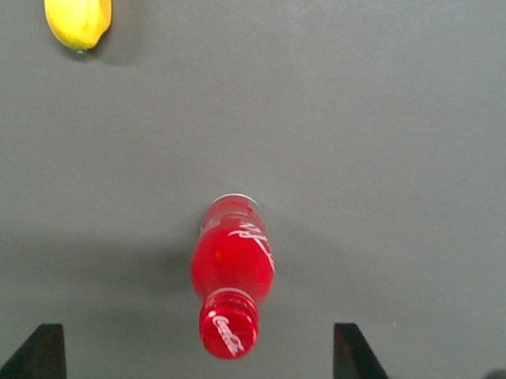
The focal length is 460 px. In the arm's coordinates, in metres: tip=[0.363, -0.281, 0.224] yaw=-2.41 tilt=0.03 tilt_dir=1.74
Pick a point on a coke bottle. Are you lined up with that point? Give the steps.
Coke bottle: pixel (231, 264)
Spot straight below the gripper: (211, 228)
Gap right in the image ≈ 0.013 m
Gap up in the image ≈ -0.010 m
Image right, in the arm's axes = (cos(yaw), sin(yaw)) = (cos(-2.41), sin(-2.41)) = (-0.744, -0.668)
Image up, in the arm's axes = (-sin(yaw), cos(yaw)) = (0.668, -0.744)
Move = gap right × image right + gap up × image up = 0.013 × (-0.744, -0.668) + (-0.010) × (0.668, -0.744) = (-0.016, -0.001) m
Goal = tip + move = (0.363, -0.281) + (-0.016, -0.001) = (0.347, -0.282) m
Length of the move = √((-0.016)² + (-0.001)²) = 0.016 m
Lined up (within 0.02 m)? 0.016 < 0.02, so yes
